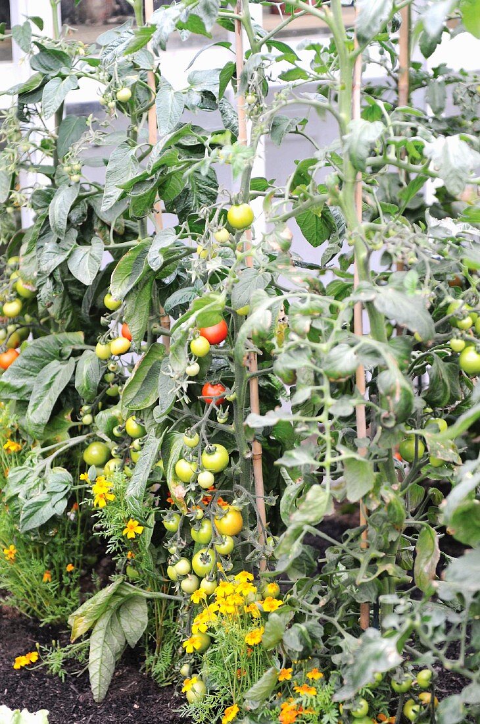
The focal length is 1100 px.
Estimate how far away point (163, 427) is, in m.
2.04
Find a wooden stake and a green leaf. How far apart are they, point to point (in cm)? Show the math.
Wooden stake: at (361, 328), depth ≈ 179.2 cm
Green leaf: at (104, 652), depth ≈ 208.0 cm
Gap in the image plane ≈ 75.0 cm
Depth gap = 208.0 - 179.2 = 28.8 cm
Straight-line distance = √(gap in the image plane² + depth gap²) = √(75.0² + 28.8²) = 80.3 cm
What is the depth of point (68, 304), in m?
2.33
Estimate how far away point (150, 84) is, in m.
2.08
